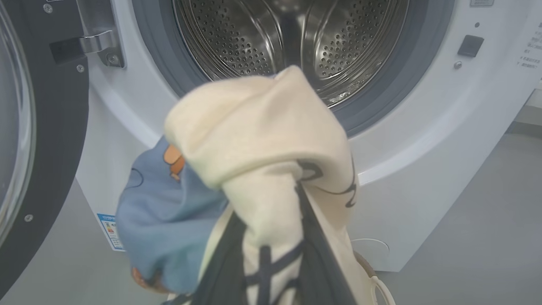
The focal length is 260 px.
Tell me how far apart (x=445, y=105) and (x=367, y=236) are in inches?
9.89

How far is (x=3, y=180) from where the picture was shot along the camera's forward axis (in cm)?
20.4

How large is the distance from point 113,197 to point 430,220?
1.694 feet

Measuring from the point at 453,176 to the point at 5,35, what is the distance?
1.640ft

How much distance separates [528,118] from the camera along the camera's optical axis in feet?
3.815

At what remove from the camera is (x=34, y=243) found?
0.806 ft

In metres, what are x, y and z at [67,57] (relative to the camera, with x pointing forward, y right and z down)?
(0.237, -0.187, -0.088)

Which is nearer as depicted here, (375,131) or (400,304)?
(375,131)

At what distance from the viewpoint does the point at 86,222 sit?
1.868 ft

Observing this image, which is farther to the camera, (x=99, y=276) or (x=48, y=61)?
(x=99, y=276)

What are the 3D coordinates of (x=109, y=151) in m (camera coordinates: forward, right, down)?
(0.353, -0.218, 0.000)

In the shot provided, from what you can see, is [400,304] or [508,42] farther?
[400,304]

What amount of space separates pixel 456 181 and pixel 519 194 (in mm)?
711

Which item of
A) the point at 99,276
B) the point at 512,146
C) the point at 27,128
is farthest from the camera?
the point at 512,146

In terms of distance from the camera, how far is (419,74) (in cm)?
28.9

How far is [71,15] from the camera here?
0.229 m

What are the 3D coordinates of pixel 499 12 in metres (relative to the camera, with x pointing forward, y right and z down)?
(0.246, 0.237, -0.145)

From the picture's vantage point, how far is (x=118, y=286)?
466 mm

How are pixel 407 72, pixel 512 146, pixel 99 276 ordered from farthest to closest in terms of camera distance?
pixel 512 146 > pixel 99 276 > pixel 407 72

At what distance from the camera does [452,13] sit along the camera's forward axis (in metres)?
0.254

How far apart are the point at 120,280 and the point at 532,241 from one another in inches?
39.47

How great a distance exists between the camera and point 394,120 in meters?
0.327

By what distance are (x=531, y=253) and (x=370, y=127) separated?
0.665 meters
